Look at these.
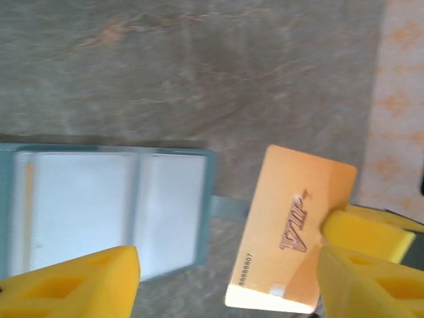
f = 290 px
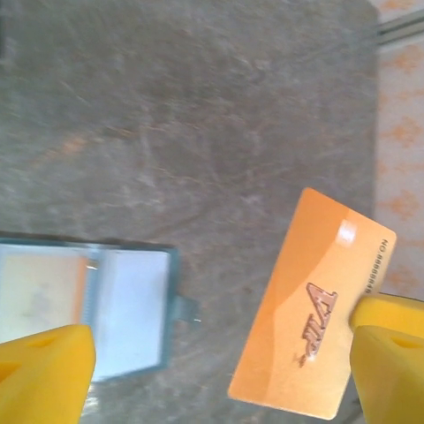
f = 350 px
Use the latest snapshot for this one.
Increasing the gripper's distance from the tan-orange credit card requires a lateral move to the left.
